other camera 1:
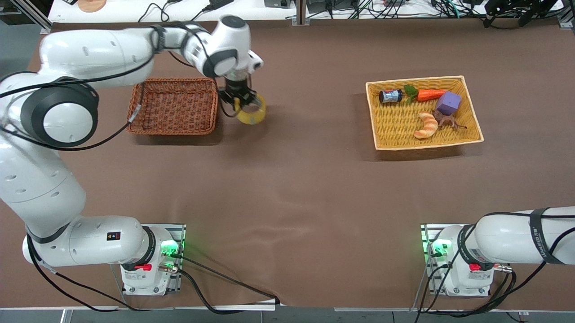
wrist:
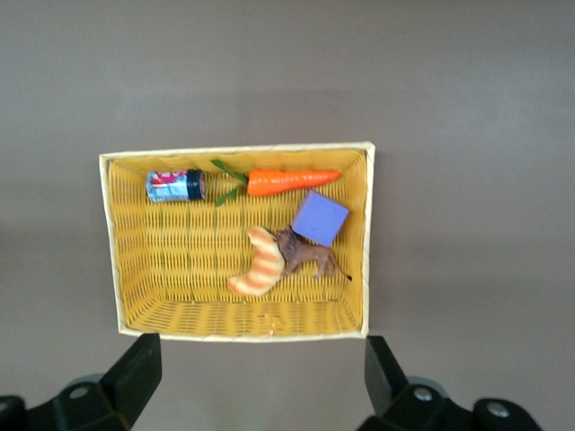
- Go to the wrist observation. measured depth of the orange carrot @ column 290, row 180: 0.524 metres
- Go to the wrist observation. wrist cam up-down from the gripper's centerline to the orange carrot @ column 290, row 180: up 0.071 metres
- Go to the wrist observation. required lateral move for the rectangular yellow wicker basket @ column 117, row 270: left
